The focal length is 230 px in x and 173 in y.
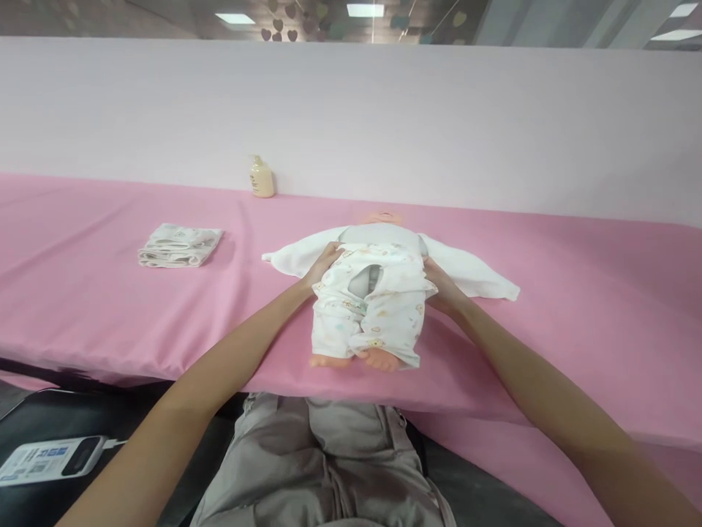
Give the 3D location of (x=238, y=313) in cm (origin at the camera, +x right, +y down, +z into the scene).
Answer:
(-18.9, 11.0, 36.5)

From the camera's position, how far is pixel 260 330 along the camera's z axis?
28.4 centimetres

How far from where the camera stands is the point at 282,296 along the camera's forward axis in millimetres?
332

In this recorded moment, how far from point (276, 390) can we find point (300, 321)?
4.42 inches

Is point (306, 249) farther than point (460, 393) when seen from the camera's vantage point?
Yes

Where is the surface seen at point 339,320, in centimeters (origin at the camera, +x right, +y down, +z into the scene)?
(-1.6, 9.6, 28.8)

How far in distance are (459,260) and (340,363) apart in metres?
0.33

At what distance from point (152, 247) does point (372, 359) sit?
0.50 m

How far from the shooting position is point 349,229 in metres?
0.50

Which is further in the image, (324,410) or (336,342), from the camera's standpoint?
(324,410)

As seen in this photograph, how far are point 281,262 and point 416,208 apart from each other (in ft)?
1.84

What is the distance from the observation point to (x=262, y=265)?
1.579 ft

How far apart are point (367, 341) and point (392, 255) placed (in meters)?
0.17

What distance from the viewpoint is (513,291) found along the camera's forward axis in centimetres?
45.8

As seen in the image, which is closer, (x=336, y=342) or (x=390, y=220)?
(x=336, y=342)

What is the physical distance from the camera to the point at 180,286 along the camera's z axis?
402 millimetres

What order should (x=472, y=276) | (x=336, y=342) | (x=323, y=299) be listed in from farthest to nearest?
(x=472, y=276)
(x=323, y=299)
(x=336, y=342)

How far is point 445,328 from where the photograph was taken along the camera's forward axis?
0.38 m

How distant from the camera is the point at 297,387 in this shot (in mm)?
279

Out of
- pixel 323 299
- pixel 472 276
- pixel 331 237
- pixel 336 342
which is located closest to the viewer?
pixel 336 342

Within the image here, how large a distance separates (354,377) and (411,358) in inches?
3.78

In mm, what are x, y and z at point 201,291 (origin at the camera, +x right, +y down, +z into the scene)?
(-278, 68, 397)

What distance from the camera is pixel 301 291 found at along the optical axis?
34.5 centimetres
